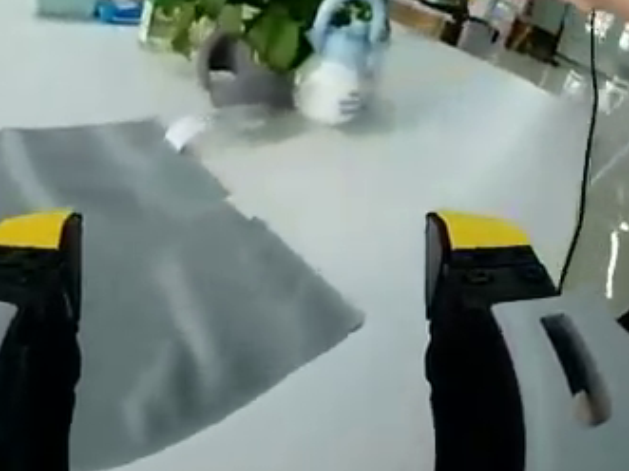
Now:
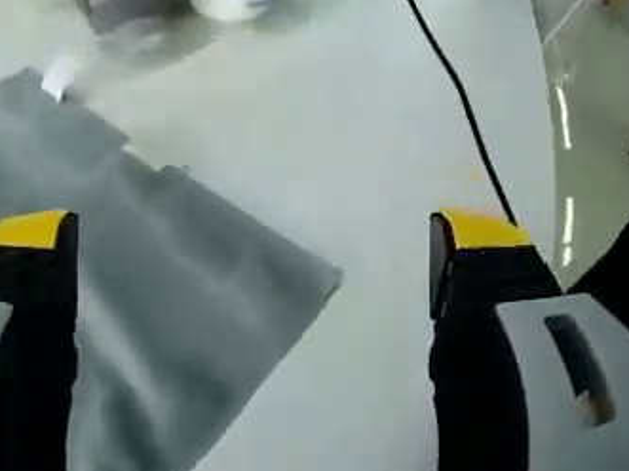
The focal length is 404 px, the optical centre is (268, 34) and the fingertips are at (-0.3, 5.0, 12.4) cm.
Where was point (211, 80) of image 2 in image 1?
[303, 164]
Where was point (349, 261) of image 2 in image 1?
[376, 311]
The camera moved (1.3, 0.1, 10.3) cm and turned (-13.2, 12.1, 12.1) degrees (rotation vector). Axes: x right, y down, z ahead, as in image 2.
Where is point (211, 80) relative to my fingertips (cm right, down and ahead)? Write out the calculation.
In image 1: (303, 164)
Lens distortion: too large to triangulate
Depth ≈ 38.6 cm
Right of the camera = (x - centre x) * depth / focal length = (211 - 268) * 38.6 / 404 = -5.4 cm
Down from the camera = (y - centre y) * depth / focal length = (80 - 34) * 38.6 / 404 = 4.4 cm
From the fingertips = (right, down, depth) - fingertips = (-5.4, 4.4, 38.6) - (-0.3, 5.0, 12.4) = (-5.1, -0.6, 26.2) cm
Between the fingers? no
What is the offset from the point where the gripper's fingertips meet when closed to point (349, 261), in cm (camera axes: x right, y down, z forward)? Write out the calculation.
In image 1: (376, 311)
Lens distortion: too large to triangulate
Depth ≈ 21.9 cm
Right of the camera ≈ 5.1 cm
Down from the camera ≈ 14.1 cm
From the fingertips = (right, down, depth) - fingertips = (5.1, 14.1, 21.9) - (-0.3, 5.0, 12.4) = (5.4, 9.1, 9.5) cm
Between the fingers? no
